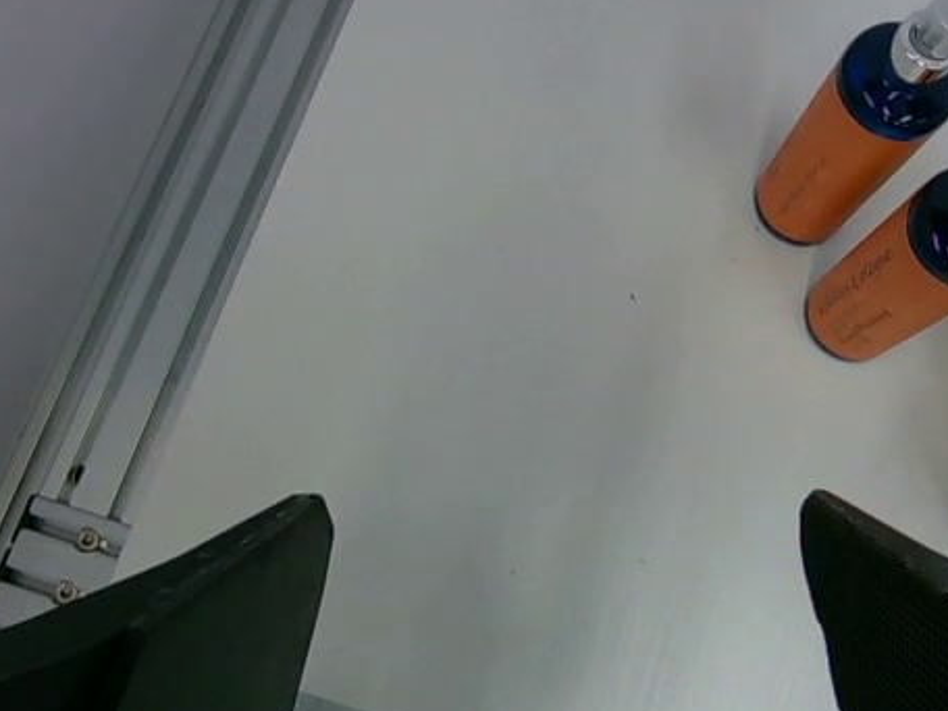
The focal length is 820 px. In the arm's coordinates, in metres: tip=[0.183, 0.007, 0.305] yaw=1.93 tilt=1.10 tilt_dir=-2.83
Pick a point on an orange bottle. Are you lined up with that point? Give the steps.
Orange bottle: pixel (890, 94)
Going straight down, the gripper lands at: (516, 567)
Gap right in the picture ≈ 0.155 m
Gap up in the picture ≈ 0.196 m
Picture right, in the arm's axes = (cos(yaw), sin(yaw)) = (cos(1.93), sin(1.93)) = (-0.352, 0.936)
Picture up, in the arm's axes = (-sin(yaw), cos(yaw)) = (-0.936, -0.352)
Move = gap right × picture right + gap up × picture up = 0.155 × (-0.352, 0.936) + 0.196 × (-0.936, -0.352) = (-0.238, 0.076) m
Goal = tip + move = (0.183, 0.007) + (-0.238, 0.076) = (-0.055, 0.083) m
Length of the move = √((-0.238)² + 0.076²) = 0.250 m
Lined up (within 0.02 m)? 0.250 ≥ 0.02, so no
